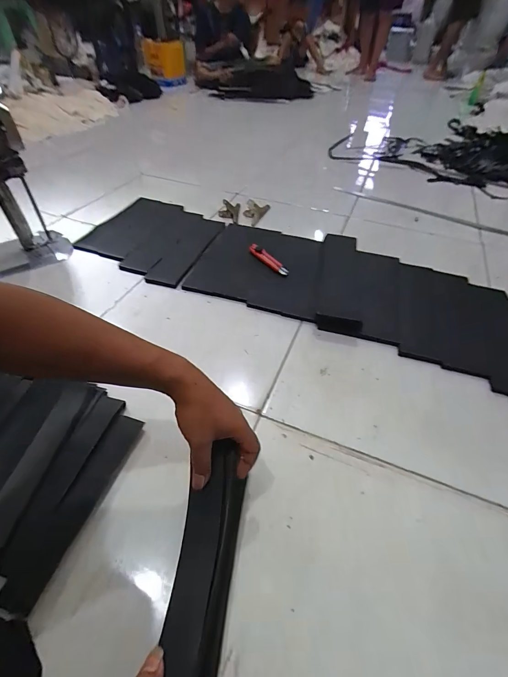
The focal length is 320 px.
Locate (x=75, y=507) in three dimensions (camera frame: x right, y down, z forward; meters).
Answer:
(-0.238, 0.224, 0.430)

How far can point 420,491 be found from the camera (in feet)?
1.498

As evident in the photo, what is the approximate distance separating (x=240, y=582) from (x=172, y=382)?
0.254 metres

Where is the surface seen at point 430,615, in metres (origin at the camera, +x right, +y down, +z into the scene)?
(0.197, 0.309, 0.360)

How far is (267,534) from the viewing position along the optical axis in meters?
0.419

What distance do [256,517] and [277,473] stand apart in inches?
2.67

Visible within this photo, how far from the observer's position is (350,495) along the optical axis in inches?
17.87

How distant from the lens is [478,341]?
65.2 cm

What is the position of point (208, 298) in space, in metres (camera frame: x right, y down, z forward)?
(-0.106, -0.094, 0.746)

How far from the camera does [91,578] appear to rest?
0.380 metres

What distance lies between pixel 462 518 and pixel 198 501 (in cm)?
35.3

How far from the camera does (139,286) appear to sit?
772 mm

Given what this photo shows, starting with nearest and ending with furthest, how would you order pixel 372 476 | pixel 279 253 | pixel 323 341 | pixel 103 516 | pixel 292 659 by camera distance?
pixel 292 659 < pixel 103 516 < pixel 372 476 < pixel 323 341 < pixel 279 253

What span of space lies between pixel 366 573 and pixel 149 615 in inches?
10.07

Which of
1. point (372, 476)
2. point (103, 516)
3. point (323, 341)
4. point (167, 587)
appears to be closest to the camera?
point (167, 587)

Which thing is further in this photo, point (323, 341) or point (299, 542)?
point (323, 341)

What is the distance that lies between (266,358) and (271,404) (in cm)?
10.5

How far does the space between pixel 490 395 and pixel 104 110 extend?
2.135 metres

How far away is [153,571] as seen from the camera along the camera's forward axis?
0.391 m

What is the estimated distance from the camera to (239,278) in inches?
33.64

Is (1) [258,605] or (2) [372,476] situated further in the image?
(2) [372,476]

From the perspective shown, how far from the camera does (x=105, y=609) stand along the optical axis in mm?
363

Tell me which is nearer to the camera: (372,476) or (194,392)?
(194,392)
